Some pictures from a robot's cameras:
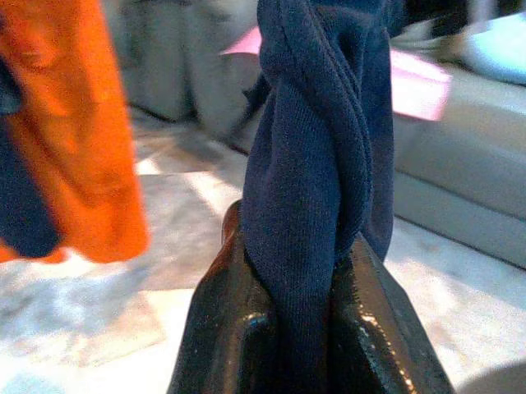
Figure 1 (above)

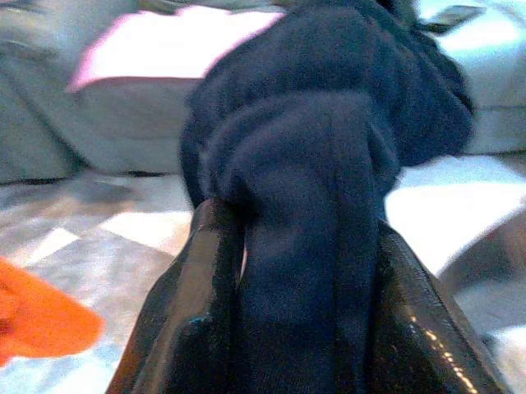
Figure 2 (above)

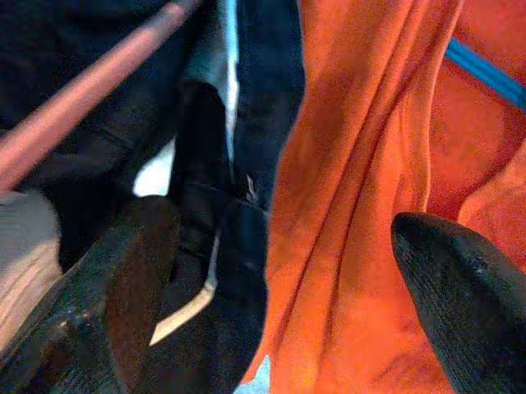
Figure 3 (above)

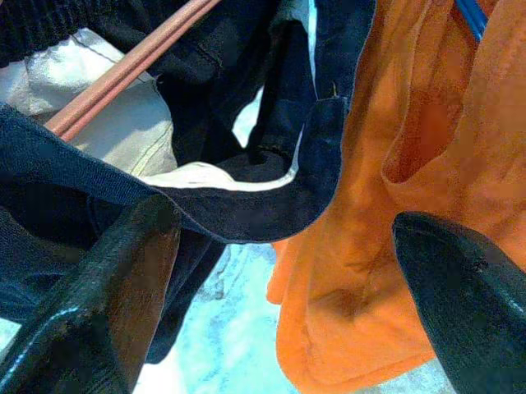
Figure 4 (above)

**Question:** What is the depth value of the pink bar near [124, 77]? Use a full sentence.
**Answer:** The scene depth at the pink bar near [124, 77] is 13.1 centimeters.

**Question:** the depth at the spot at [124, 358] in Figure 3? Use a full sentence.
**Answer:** The z-distance from the camera to the spot at [124, 358] in Figure 3 is 6.5 centimeters.

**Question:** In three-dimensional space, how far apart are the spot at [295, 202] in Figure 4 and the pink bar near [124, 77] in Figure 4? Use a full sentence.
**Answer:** The 3D distance between the spot at [295, 202] in Figure 4 and the pink bar near [124, 77] in Figure 4 comes to 11.1 centimeters.

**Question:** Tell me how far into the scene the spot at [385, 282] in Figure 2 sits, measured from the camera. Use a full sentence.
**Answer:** Along the camera's viewing axis, the spot at [385, 282] in Figure 2 is 6.4 centimeters out.

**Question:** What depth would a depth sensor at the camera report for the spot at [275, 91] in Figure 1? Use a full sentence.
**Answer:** Looking through the camera, the spot at [275, 91] in Figure 1 is about 7.0 centimeters away.

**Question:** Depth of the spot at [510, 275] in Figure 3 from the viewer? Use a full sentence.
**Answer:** The spot at [510, 275] in Figure 3 appears at a camera distance of 6.2 centimeters.

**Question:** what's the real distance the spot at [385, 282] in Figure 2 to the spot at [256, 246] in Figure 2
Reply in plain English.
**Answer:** Straight-line distance, the spot at [385, 282] in Figure 2 to the spot at [256, 246] in Figure 2: 2.8 centimeters.

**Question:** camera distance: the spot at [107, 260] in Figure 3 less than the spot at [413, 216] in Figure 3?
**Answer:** Yes

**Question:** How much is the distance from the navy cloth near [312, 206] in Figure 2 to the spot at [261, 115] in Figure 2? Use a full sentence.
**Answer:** Measured point to point, the navy cloth near [312, 206] in Figure 2 and the spot at [261, 115] in Figure 2 are 2.7 centimeters apart.

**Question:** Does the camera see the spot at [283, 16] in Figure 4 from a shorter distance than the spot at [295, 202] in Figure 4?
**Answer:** No

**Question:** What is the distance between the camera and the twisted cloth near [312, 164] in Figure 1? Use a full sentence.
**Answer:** Looking through the camera, the twisted cloth near [312, 164] in Figure 1 is about 6.2 centimeters away.

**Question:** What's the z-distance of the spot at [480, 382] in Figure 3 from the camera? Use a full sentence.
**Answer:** The distance between the lens and the spot at [480, 382] in Figure 3 is 6.4 centimeters.

